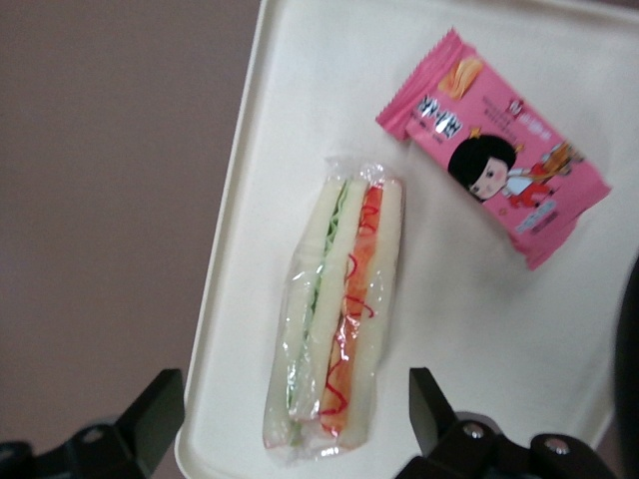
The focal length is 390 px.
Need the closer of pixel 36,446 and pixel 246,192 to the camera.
Pixel 246,192 is the nearer one.

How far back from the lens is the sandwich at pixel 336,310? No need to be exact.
The camera is 21 cm from the sandwich at pixel 336,310.

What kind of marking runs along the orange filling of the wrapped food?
A red squiggly line

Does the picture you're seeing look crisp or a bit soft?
A bit soft and grainy

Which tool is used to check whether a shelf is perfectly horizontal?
A spirit level

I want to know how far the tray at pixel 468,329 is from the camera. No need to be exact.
It's 24 cm away.

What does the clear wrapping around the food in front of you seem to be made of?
It seems to be made of thin, transparent plastic.

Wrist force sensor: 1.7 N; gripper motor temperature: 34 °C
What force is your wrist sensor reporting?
My wrist sensor is reporting a force of 1.7 N.

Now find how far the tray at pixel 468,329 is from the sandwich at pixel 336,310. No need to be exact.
I get 9 cm.

